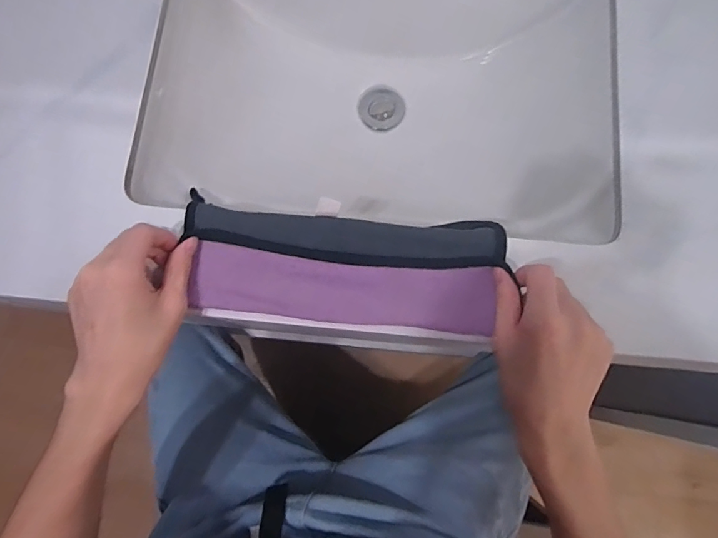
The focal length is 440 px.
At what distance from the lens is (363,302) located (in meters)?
0.374

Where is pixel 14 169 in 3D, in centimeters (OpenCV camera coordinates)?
(-30.7, -8.9, 39.5)

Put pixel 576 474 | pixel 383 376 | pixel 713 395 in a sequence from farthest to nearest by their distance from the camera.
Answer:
1. pixel 383 376
2. pixel 713 395
3. pixel 576 474

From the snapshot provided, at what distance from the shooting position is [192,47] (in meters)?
0.473

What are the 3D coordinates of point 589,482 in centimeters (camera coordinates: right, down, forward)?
(16.3, 15.1, 31.4)

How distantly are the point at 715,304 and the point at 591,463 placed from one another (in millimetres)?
180

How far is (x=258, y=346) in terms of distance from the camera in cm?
122.3

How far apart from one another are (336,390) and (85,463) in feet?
3.086

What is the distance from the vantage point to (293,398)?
1.236 meters

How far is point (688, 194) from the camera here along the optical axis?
387mm

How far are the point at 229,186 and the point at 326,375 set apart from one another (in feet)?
2.765

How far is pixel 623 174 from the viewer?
0.396 m

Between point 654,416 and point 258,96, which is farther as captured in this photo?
point 654,416

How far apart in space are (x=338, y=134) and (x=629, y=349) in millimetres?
406

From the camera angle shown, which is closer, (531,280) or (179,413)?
(531,280)

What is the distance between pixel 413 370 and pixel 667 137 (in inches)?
36.16

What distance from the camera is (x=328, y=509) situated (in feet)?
1.718

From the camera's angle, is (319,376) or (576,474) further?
(319,376)

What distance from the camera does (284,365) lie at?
123.4cm

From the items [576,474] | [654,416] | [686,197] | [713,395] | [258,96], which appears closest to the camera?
[576,474]

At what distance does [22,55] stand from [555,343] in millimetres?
603

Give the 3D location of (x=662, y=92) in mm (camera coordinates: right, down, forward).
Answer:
(276, -160, 402)

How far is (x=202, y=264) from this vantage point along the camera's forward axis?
37.5 centimetres
